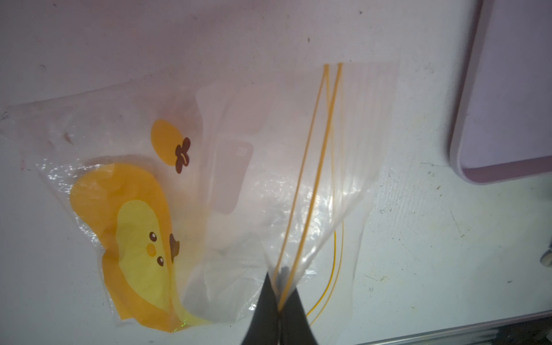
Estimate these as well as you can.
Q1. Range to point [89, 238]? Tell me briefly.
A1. Roughly 16.3cm from the viewpoint.

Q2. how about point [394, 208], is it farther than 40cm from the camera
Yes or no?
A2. no

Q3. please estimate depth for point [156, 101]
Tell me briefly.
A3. Approximately 13.0cm.

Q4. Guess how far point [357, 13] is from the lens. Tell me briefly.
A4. 12.4cm, roughly.

